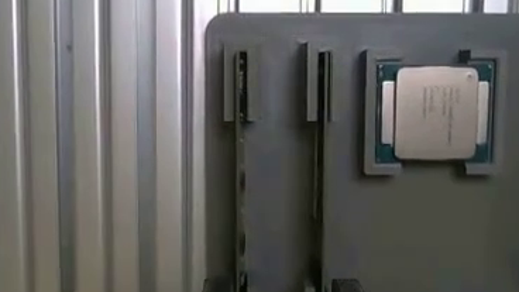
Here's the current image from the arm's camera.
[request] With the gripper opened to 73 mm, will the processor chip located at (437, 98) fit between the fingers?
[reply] Yes
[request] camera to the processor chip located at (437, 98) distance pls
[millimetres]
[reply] Roughly 250 mm
